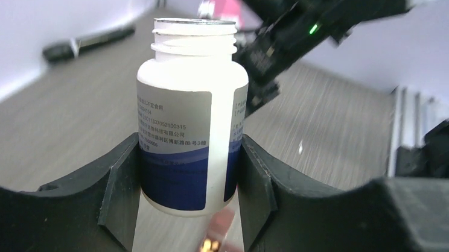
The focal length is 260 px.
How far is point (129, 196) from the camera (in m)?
0.111
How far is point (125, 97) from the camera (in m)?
0.566
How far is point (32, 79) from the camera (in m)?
0.586
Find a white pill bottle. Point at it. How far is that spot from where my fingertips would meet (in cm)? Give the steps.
Where the fingertips would meet: at (187, 140), depth ≈ 14.9 cm
White pill bottle: at (192, 82), depth ≈ 9.8 cm
Forward = object depth - fingertip depth = 9.8 - 14.9 = -5.1 cm
Right of the fingertips ≈ 0.3 cm
Down from the fingertips ≈ -2.8 cm
Total distance = √(forward² + right² + down²) = √((-5.1)² + 0.3² + (-2.8)²) = 5.8 cm
